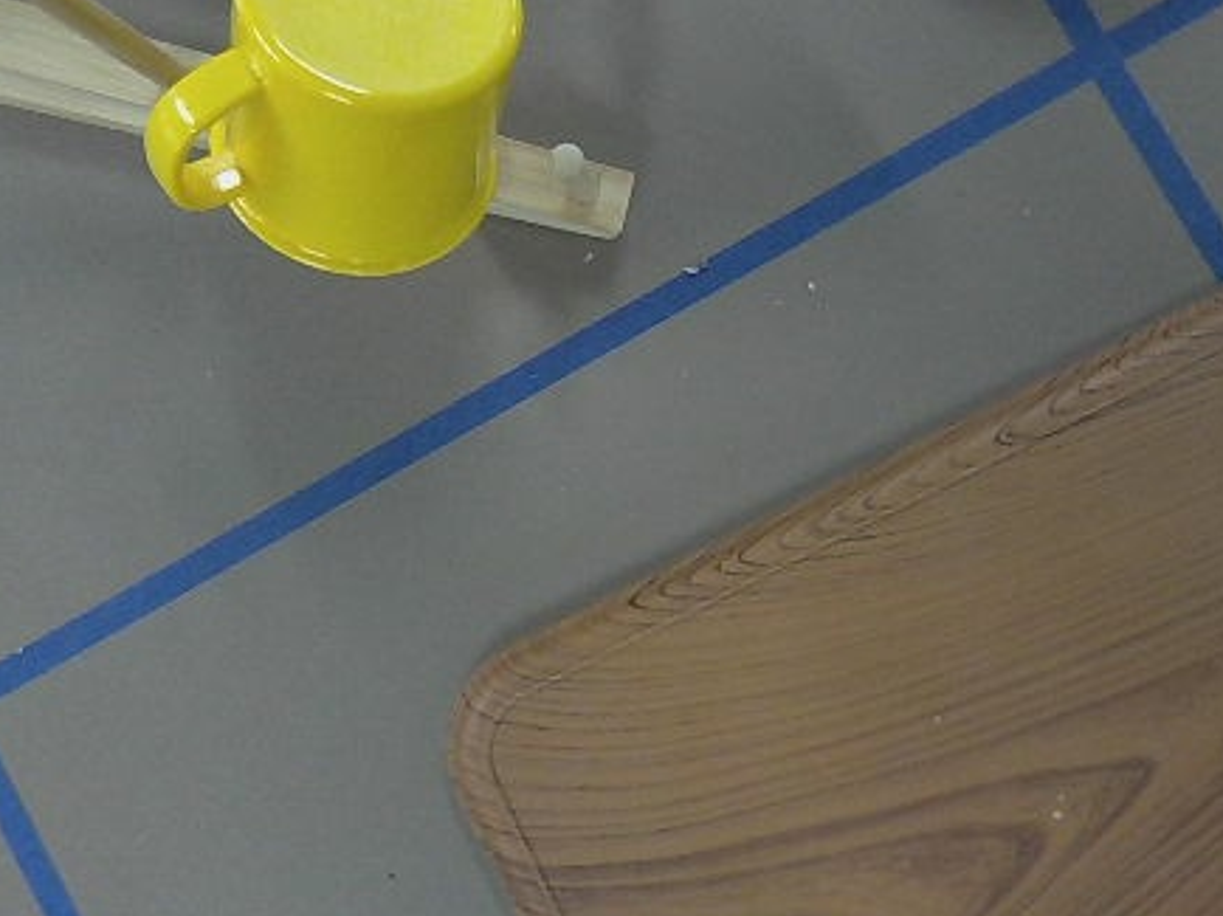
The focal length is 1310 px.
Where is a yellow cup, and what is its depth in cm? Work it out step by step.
Pixel: (353, 102)
Edges: (231, 17), (491, 138)
Size in the image = √((491 - 231)² + (138 - 17)²) = 287 px
Actual size ≈ 6.5 cm
Distance from the camera = focal length × actual size / size in the image = 1310 × 6.5 / 287 = 29.7 cm
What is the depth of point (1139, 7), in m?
0.389
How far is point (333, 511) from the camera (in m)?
0.399
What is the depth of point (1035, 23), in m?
0.391
